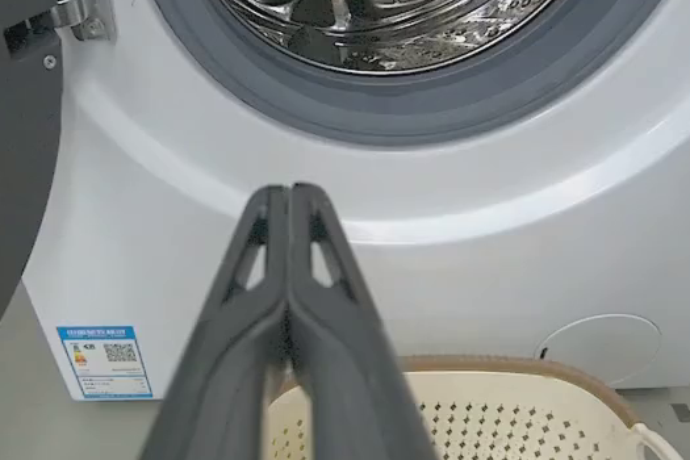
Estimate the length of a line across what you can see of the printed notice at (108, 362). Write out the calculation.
Real size ≈ 6.8 cm
Edges: (69, 362), (142, 362)
Apparent size = 142 − 69 = 73 px
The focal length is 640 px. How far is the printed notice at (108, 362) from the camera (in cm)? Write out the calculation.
Depth = focal length × real size ÷ apparent size = 640 × 6.8 ÷ 73 = 59.6 cm
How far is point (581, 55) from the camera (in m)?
0.418
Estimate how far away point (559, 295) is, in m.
0.527
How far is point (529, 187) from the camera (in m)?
0.480
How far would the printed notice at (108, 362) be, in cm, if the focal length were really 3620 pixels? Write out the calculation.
Depth = focal length × real size ÷ apparent size = 3620 × 6.8 ÷ 73 = 337.2 cm
